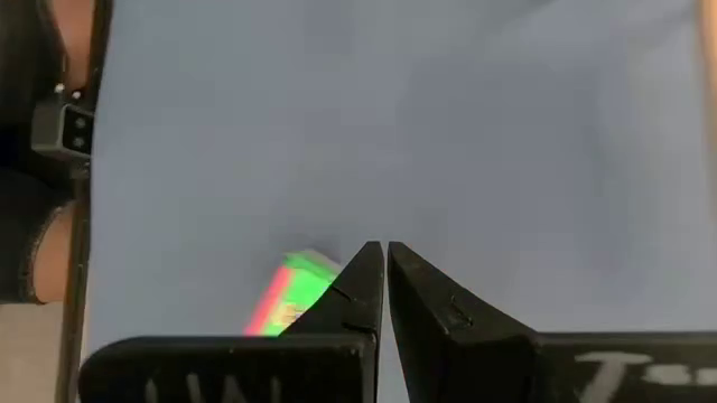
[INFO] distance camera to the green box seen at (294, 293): 247mm
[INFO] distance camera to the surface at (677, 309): 383mm
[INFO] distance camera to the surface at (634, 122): 404mm
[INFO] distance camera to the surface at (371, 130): 389mm
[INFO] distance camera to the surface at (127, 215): 369mm
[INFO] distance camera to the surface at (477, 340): 56mm
